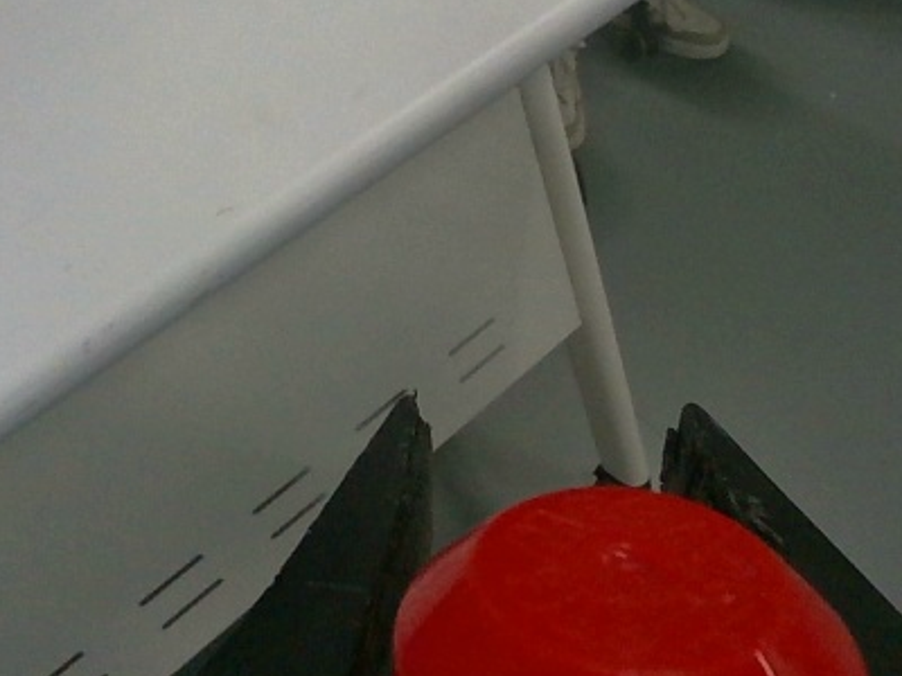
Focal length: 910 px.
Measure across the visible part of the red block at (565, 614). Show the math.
True size ~ 3.4 cm
Opposite edges: (398, 614), (835, 614)
Apparent size = 835 - 398 = 437 px
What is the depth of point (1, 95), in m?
0.45
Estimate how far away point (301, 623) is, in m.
0.07
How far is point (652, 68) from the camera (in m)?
1.55
